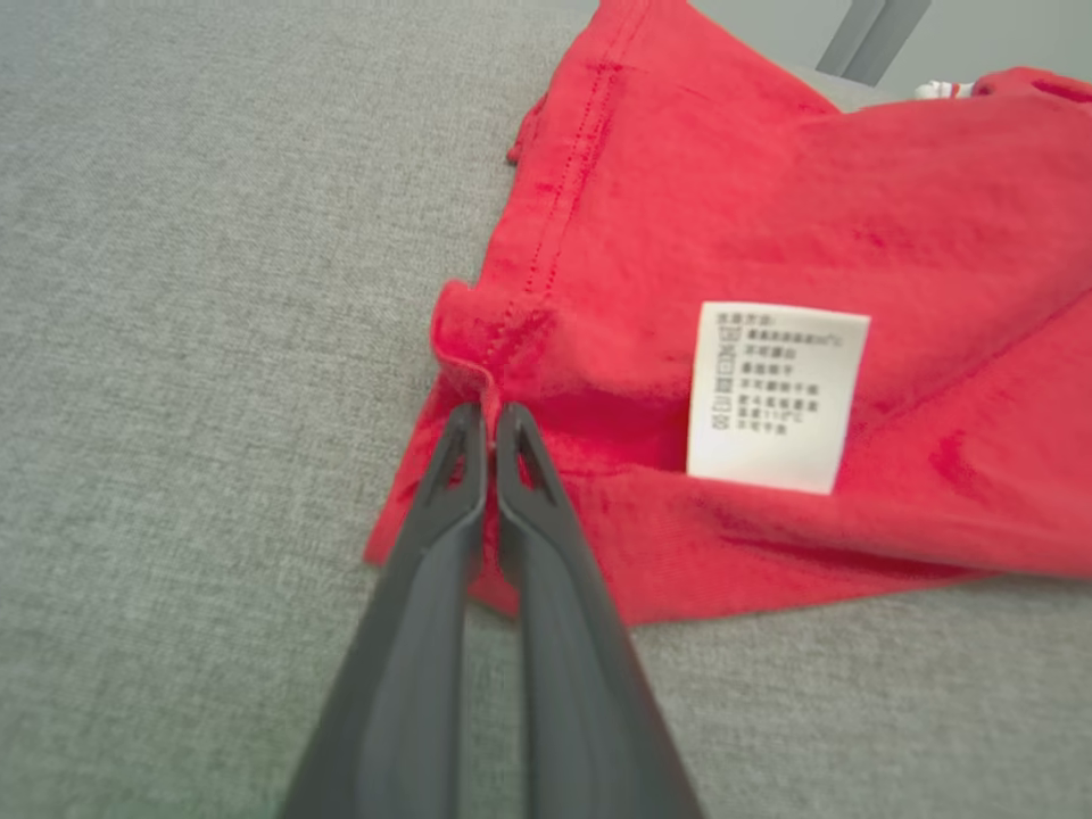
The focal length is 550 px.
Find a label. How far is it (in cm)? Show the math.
Pixel: (778, 397)
Edge pixels: (761, 485), (786, 305)
Size in pixels = √((786 − 761)² + (485 − 305)²) = 182 px
Actual size ≈ 3.3 cm
Depth = focal length × actual size / size in pixels = 550 × 3.3 / 182 = 10.0 cm
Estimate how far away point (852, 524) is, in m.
0.102
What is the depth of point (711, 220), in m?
0.153
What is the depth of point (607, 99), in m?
0.171
